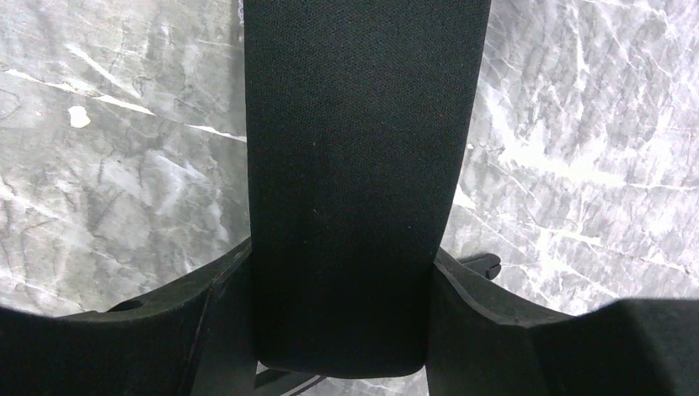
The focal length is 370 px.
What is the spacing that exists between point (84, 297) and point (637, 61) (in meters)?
0.294

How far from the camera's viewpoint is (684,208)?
0.830 ft

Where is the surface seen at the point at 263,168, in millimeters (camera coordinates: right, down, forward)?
(-25, -9, 105)

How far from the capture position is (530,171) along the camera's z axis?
0.198 meters

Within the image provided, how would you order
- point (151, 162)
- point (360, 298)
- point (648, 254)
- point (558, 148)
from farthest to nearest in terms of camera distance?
point (648, 254) > point (558, 148) > point (151, 162) > point (360, 298)

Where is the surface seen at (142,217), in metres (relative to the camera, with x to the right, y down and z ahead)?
(-0.081, 0.008, 0.144)

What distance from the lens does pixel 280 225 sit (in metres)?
0.109

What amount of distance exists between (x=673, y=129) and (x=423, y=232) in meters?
0.219

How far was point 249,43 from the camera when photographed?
96mm

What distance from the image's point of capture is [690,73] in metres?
0.211

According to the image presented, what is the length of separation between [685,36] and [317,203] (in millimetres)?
238

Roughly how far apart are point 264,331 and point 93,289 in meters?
0.081

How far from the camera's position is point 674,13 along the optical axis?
193 millimetres

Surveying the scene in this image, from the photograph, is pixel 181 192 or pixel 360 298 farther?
pixel 181 192

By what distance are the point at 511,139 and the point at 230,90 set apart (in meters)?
0.138

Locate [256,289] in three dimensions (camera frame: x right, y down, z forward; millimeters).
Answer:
(-30, 29, 118)

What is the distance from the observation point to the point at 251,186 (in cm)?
10.9

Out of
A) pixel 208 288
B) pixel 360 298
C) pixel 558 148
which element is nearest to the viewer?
pixel 208 288

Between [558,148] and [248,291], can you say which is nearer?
[248,291]

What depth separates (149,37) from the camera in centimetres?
12.6

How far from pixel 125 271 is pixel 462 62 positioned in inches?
5.83

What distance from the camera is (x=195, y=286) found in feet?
0.301

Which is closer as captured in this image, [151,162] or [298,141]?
[298,141]
